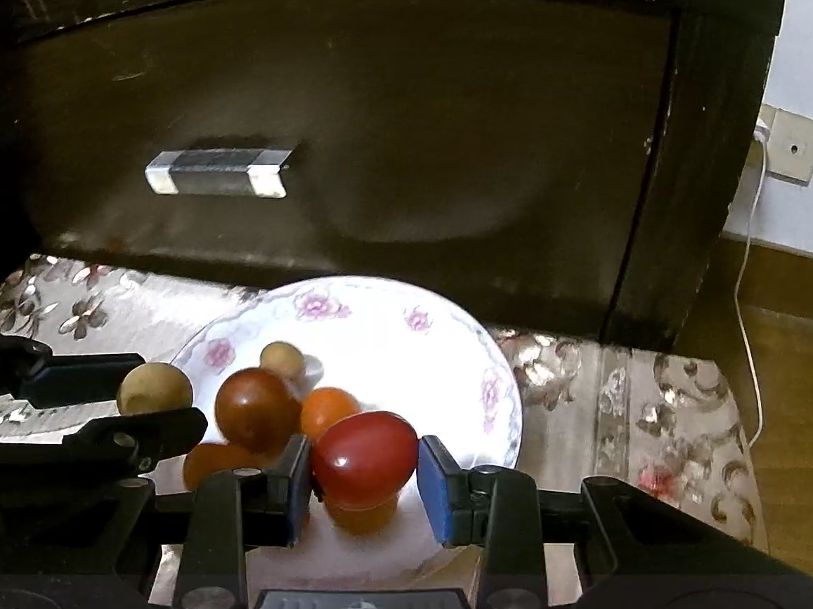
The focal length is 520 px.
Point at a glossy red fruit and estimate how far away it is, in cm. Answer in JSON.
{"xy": [363, 459], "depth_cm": 13.0}
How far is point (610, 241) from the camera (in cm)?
24.2
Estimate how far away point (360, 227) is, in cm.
28.6
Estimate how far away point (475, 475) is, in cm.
10.1
